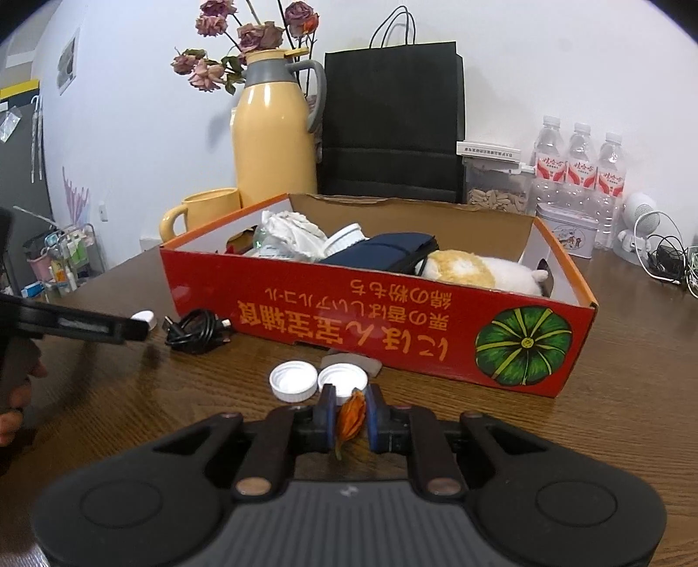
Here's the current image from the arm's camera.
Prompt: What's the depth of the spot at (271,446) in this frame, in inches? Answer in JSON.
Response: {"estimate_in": 2.8}

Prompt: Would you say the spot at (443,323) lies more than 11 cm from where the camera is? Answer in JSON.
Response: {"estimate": true}

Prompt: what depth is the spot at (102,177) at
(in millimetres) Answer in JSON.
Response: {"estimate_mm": 1118}

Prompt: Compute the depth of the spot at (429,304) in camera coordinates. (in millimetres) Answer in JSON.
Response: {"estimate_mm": 180}

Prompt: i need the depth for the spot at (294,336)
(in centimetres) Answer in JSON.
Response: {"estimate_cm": 23.5}

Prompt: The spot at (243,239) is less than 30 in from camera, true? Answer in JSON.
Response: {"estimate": true}

